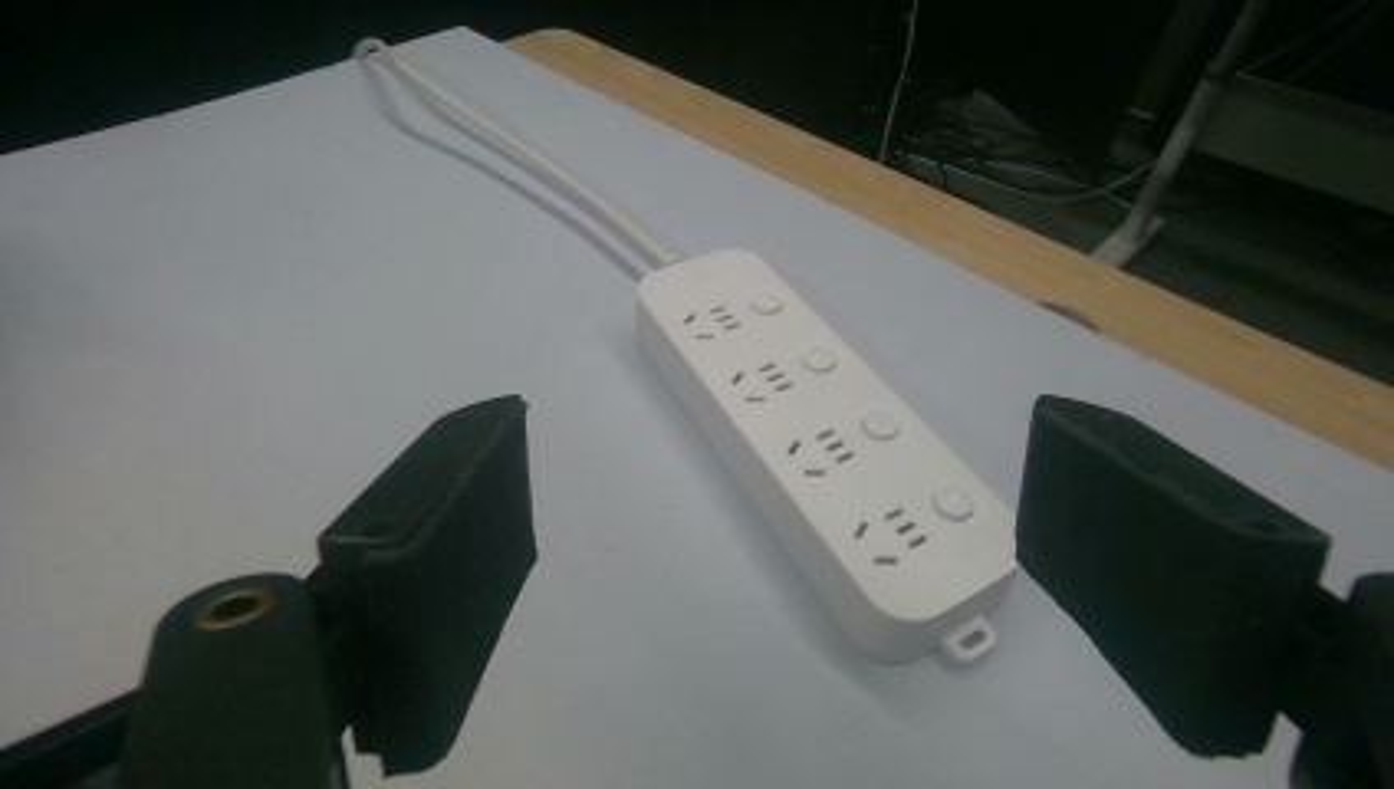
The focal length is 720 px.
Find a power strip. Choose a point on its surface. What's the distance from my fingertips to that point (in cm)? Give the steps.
Where the fingertips would meet: pixel (752, 435), depth: about 11.2 cm
Power strip: pixel (882, 514), depth: about 25.1 cm
Forward = object depth - fingertip depth = 25.1 - 11.2 = 13.9 cm
Right of the fingertips: about 5.7 cm
Down from the fingertips: about 3.6 cm
Total distance = sqrt(forward^2 + right^2 + down^2) = sqrt(13.9^2 + 5.7^2 + 3.6^2) = 15.4 cm
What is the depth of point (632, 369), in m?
0.338
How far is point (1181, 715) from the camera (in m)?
0.072
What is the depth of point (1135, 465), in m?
0.077
